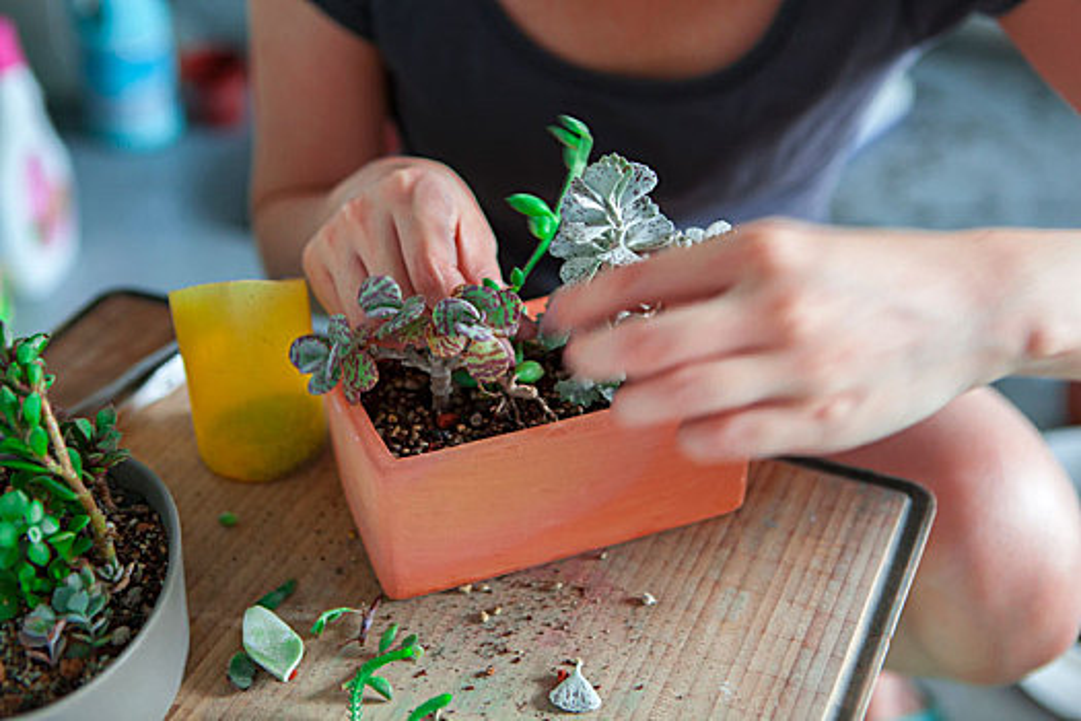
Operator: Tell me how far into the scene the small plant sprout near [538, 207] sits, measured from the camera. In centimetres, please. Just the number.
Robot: 56.3
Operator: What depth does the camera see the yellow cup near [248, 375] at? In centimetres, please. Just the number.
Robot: 62.9
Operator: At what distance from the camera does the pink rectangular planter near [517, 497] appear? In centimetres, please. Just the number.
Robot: 58.3
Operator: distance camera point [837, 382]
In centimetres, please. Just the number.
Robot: 50.9
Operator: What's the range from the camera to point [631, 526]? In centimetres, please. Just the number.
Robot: 61.7
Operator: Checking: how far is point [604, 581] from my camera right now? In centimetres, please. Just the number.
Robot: 60.2
